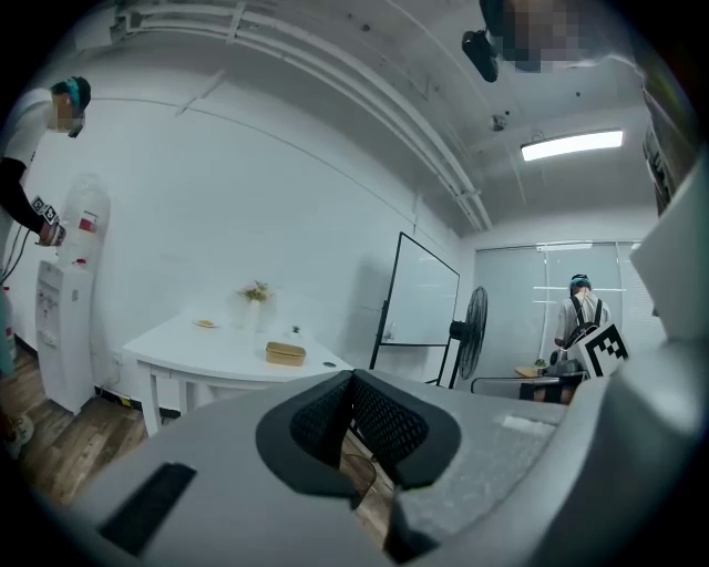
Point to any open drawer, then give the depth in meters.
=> Open drawer not found
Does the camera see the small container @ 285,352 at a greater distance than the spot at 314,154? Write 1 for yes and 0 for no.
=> 0
